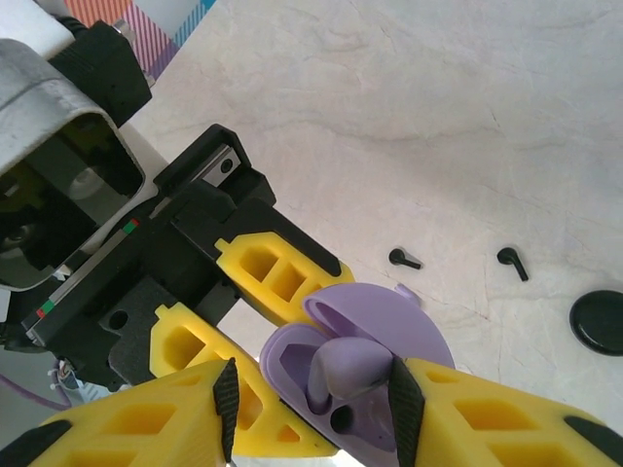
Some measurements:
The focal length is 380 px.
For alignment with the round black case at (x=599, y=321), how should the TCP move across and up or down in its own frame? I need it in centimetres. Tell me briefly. Move 21.9 cm right and 11.3 cm down.
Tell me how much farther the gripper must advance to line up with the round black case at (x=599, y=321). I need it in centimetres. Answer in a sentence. Depth-wise, along the approach, the round black case at (x=599, y=321) lies in front of the fingers by 16.1 cm.
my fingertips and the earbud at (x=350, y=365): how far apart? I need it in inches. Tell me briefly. The earbud at (x=350, y=365) sits 0.4 in from the gripper's fingertips.
